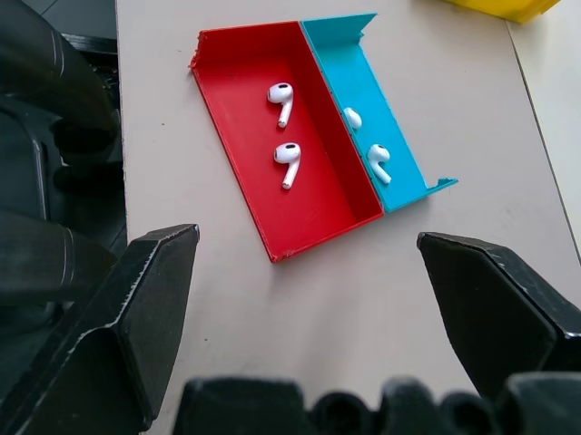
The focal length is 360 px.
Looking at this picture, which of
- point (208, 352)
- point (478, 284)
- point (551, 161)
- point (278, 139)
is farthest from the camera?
point (551, 161)

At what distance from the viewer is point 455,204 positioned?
11.29 inches

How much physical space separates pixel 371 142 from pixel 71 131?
568 millimetres

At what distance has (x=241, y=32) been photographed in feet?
0.746

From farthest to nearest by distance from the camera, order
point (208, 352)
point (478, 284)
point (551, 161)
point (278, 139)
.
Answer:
point (551, 161) → point (278, 139) → point (208, 352) → point (478, 284)

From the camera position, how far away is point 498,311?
6.9 centimetres

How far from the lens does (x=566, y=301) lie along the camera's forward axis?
0.063 metres

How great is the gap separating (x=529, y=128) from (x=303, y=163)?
266 mm

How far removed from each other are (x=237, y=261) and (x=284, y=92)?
0.120 metres

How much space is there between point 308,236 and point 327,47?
0.156 meters

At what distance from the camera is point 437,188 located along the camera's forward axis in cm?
25.2

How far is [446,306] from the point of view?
90 mm

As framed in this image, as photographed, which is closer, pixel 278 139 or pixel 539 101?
pixel 278 139

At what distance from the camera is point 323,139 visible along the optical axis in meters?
0.256

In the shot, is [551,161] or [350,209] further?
[551,161]

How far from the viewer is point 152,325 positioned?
0.067 metres

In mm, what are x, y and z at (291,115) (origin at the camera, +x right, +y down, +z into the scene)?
(4, -72, 256)

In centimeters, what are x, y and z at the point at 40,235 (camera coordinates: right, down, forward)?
(-24.9, 2.0, 35.9)

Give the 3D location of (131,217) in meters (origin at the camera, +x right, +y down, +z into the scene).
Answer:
(-0.086, 0.001, 0.199)

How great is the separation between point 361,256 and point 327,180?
5.7 centimetres

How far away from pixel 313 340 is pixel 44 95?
47.0 cm

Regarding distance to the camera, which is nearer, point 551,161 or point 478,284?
point 478,284

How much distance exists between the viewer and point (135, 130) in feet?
0.707
